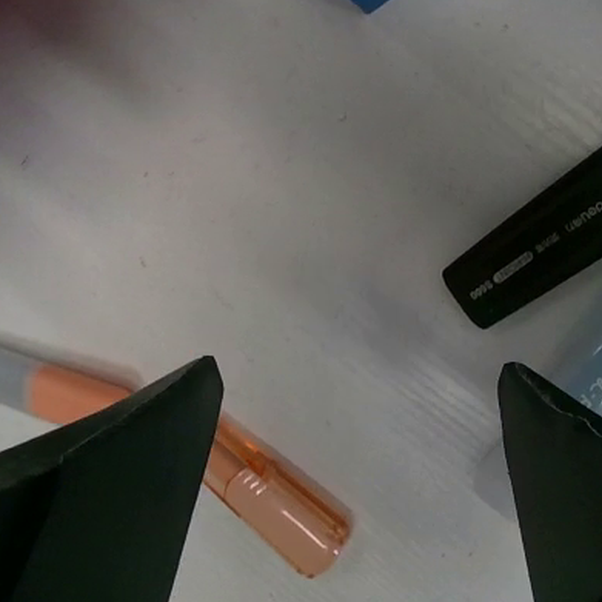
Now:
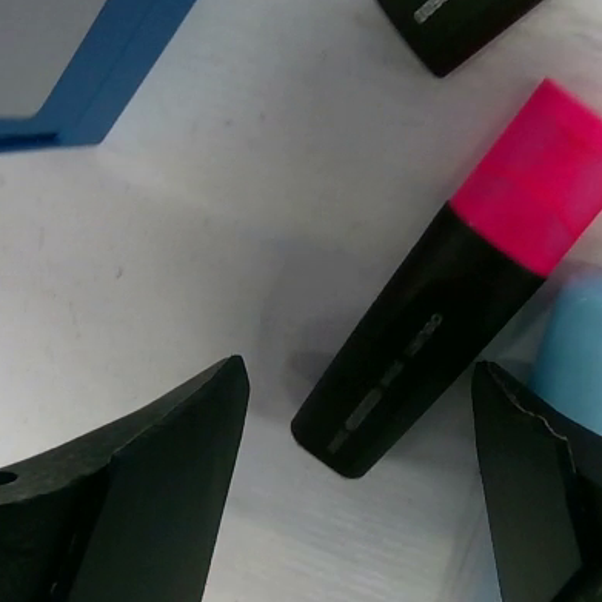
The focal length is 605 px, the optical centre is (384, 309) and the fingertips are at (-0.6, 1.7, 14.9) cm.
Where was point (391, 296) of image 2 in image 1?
[569, 182]
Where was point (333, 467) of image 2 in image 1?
[468, 313]
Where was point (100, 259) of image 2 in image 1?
[333, 103]
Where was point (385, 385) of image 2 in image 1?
[538, 251]
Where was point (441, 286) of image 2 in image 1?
out of view
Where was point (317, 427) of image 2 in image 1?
[469, 275]
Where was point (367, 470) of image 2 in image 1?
[498, 320]
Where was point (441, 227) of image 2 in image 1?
out of view
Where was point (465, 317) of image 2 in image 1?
out of view
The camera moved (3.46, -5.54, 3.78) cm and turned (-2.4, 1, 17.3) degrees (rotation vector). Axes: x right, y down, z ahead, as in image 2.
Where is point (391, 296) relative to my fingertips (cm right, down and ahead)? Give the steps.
Match in image 1: (569, 182)
Lens distortion: small
With the camera's turn undone = (569, 182) rotated by (2.4, -1, -17.3) degrees = (510, 108)
Disparity in y = 108 - 296 = -188 px
Pixels from centre = 108 - 309 = -201 px
Depth = (focal length * move down - pixels from centre * move ahead) / disparity = (605 * (-5.54) - (-201) * 3.78) / (-188) = (-3351.7 - (-759.78)) / (-188) = -2591.92 / (-188) = 13.8 cm
Right of the camera = (x - centre x) * depth / focal length = (391 - 384) * 13.8 / 605 = 0.2 cm
Down from the camera = (y - centre y) * depth / focal length = (296 - 309) * 13.8 / 605 = -0.3 cm
Offset = (right, down, depth) - fingertips = (0.2, -0.3, 13.8) - (-0.6, 1.7, 14.9) = (0.8, -2.0, -1.1) cm
Between the fingers? no
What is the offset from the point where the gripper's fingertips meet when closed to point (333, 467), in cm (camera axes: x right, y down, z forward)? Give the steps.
Match in image 1: (468, 313)
Lens distortion: small
With the camera's turn undone = (468, 313) rotated by (2.4, -1, -17.3) degrees = (451, 264)
Disparity in y = 264 - 467 = -203 px
Pixels from centre = 264 - 309 = -45 px
Depth = (focal length * move down - pixels from centre * move ahead) / disparity = (605 * (-5.54) - (-45) * 3.78) / (-203) = (-3351.7 - (-170.1)) / (-203) = -3181.6 / (-203) = 15.7 cm
Right of the camera = (x - centre x) * depth / focal length = (333 - 384) * 15.7 / 605 = -1.3 cm
Down from the camera = (y - centre y) * depth / focal length = (467 - 309) * 15.7 / 605 = 4.1 cm
Offset = (right, down, depth) - fingertips = (-1.3, 4.1, 15.7) - (-0.6, 1.7, 14.9) = (-0.7, 2.4, 0.8) cm
Between the fingers? no
